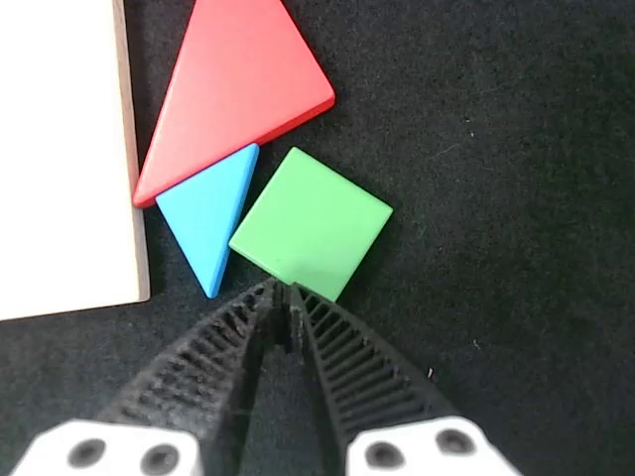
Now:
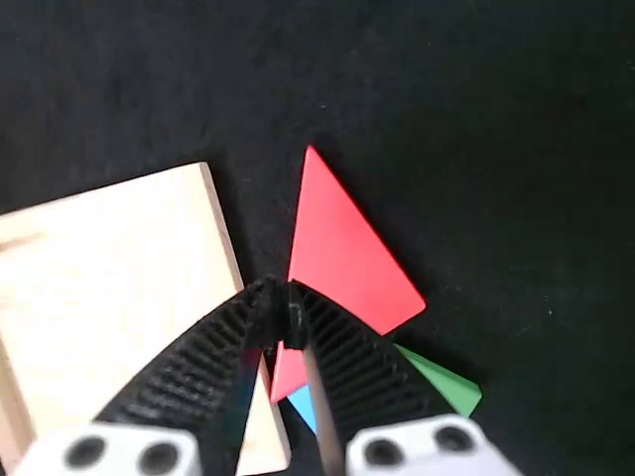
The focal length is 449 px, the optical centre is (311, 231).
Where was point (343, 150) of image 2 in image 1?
out of view
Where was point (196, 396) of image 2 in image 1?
on the gripper
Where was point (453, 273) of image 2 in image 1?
[368, 79]
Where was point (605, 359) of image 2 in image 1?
[533, 189]
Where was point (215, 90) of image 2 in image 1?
out of view
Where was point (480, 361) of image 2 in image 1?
[393, 185]
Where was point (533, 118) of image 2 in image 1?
out of view
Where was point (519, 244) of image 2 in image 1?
[438, 52]
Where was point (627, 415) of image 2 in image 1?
[564, 262]
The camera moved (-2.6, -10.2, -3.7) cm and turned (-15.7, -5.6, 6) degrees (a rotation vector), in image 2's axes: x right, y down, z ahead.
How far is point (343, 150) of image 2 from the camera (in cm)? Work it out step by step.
Match in image 1: out of view, so can't triangulate
Depth: about 15.6 cm
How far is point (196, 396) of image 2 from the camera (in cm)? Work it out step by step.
Match in image 1: it moves with the camera, so can't triangulate
Depth: about 8.6 cm
